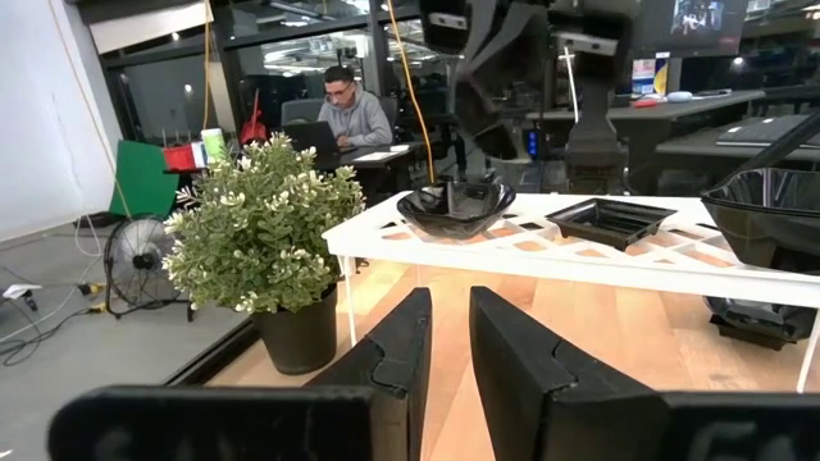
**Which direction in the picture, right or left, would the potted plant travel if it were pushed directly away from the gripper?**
left

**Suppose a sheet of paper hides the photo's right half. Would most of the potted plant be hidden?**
no

